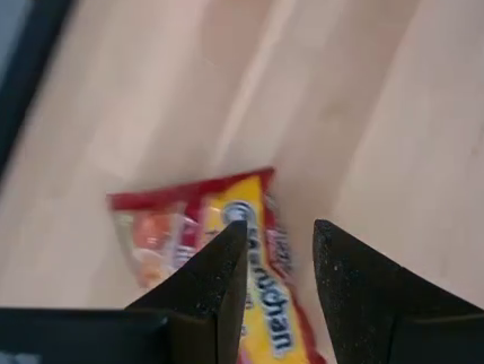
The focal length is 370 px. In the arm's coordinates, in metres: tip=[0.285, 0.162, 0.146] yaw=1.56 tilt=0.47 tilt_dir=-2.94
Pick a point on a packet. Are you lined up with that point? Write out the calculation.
Packet: at (169, 218)
Where the gripper would land: (283, 219)
Offset right in the picture ≈ -0.072 m
Offset up in the picture ≈ 0.001 m
Picture right, in the arm's axes = (cos(yaw), sin(yaw)) = (cos(1.56), sin(1.56)) = (0.011, 1.000)
Picture up, in the arm's axes = (-sin(yaw), cos(yaw)) = (-1.000, 0.011)
Move = offset right × picture right + offset up × picture up = -0.072 × (0.011, 1.000) + 0.001 × (-1.000, 0.011) = (-0.002, -0.072) m
Goal = tip + move = (0.285, 0.162) + (-0.002, -0.072) = (0.283, 0.090) m
Length of the move = √((-0.002)² + (-0.072)²) = 0.072 m
Lined up (within 0.02 m)? 0.072 ≥ 0.02, so no
